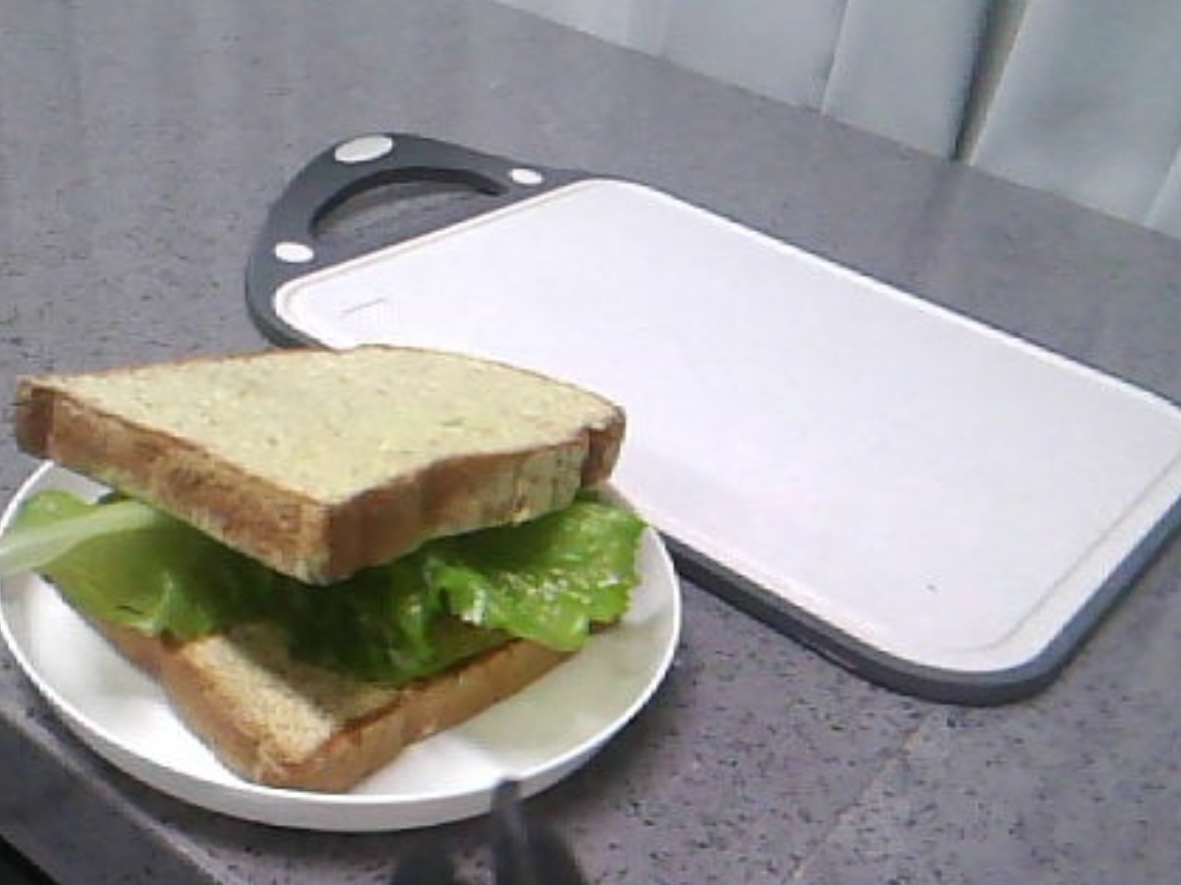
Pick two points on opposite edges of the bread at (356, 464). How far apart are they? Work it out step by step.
True span ≈ 13.8 cm
Endpoints: (84, 474), (617, 455)
Apparent span = √((617 − 84)² + (474 − 455)²) = 533 px
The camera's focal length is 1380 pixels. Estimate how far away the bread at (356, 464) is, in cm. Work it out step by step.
Depth = focal length × true span / apparent span = 1380 × 13.8 / 533 = 35.7 cm
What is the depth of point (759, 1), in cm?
80.8
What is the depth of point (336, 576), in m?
0.291
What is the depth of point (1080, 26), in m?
0.714
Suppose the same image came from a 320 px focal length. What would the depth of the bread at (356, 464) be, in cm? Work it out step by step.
Depth = focal length × true span / apparent span = 320 × 13.8 / 533 = 8.3 cm
